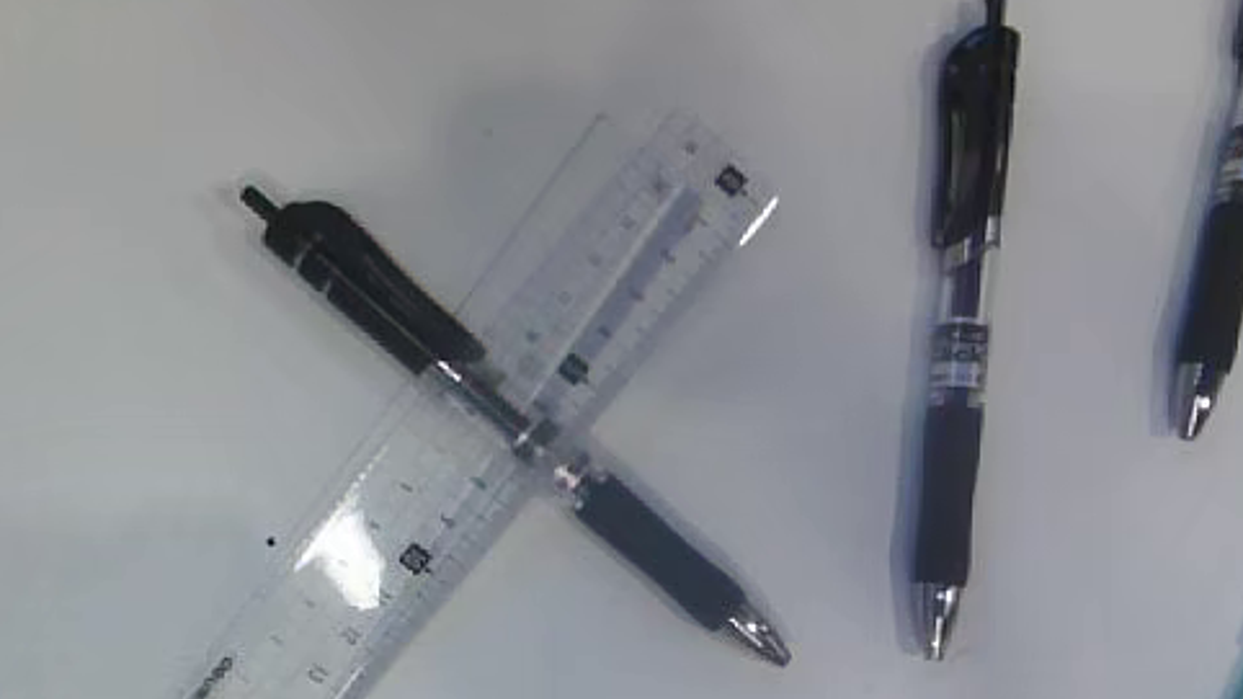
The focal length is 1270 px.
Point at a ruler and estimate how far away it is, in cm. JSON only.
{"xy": [434, 486], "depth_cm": 26.0}
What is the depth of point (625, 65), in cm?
27.7
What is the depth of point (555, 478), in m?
0.261
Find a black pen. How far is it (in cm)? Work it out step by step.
Location: (978, 73)
Opposite edges: (928, 656), (985, 1)
Span in pixels = sqrt((985 - 928)^2 + (656 - 1)^2) = 657 px
Actual span: about 14.8 cm
Depth = focal length * actual span / span in pixels = 1270 * 14.8 / 657 = 28.6 cm
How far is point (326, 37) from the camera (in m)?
0.270
